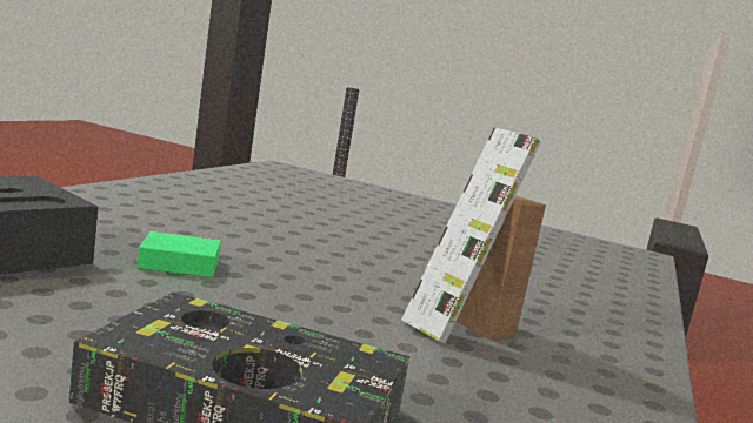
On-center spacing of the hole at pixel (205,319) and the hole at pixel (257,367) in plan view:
7 cm
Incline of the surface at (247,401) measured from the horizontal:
89°
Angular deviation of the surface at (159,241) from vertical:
90°
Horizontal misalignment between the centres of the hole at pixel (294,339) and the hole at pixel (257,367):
5 cm
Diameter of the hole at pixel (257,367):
5 cm
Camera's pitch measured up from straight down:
78°
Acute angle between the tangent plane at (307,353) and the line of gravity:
90°
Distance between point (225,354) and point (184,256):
25 cm
